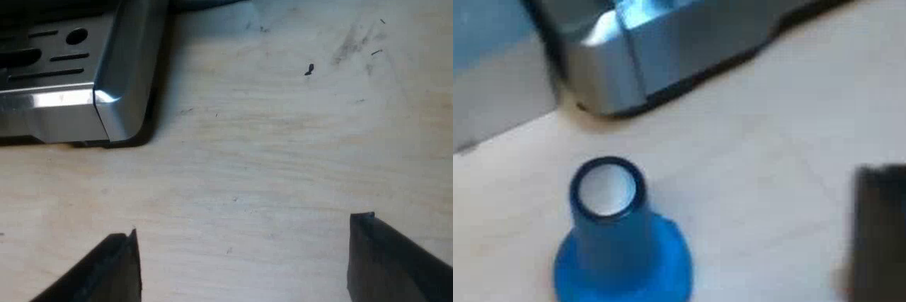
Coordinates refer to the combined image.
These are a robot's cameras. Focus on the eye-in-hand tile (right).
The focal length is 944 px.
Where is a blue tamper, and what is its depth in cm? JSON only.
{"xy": [620, 253], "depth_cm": 30.4}
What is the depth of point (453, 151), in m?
0.391
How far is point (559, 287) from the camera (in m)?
0.334
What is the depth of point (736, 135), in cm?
38.4
